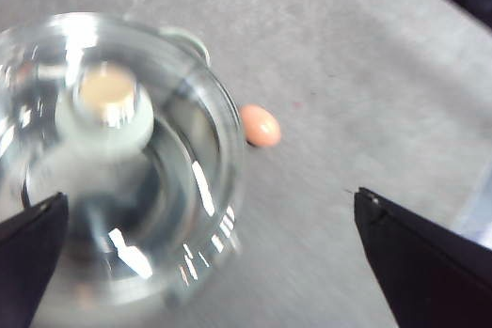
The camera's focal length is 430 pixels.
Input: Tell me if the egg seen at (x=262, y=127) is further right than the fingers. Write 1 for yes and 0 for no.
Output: 1
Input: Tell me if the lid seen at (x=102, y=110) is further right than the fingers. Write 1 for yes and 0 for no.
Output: 0
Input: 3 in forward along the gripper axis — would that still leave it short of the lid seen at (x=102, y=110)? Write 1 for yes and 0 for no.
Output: 1
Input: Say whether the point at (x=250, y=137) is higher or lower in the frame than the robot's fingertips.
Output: higher
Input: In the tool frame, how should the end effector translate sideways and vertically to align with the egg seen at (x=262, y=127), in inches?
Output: right by 2.4 in, down by 4.7 in
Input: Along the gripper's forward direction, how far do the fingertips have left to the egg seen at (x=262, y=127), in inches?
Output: 14.4 in
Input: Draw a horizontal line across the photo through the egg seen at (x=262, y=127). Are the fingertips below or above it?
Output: below
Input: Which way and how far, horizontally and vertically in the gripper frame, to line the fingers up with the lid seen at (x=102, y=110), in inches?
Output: left by 3.0 in, down by 1.0 in
